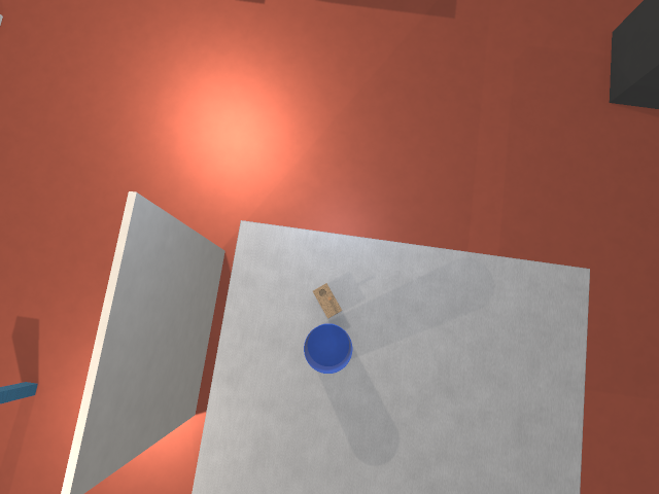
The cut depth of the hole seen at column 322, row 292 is 0.9 cm.
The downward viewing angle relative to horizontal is 81°.
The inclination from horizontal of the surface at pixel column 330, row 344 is 0°.
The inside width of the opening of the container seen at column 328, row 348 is 10.9 cm.
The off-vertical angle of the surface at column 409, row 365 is 90°.
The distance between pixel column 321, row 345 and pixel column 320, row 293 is 13.4 cm.
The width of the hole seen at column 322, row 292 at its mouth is 1.9 cm.
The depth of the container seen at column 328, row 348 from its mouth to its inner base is 14.5 cm.
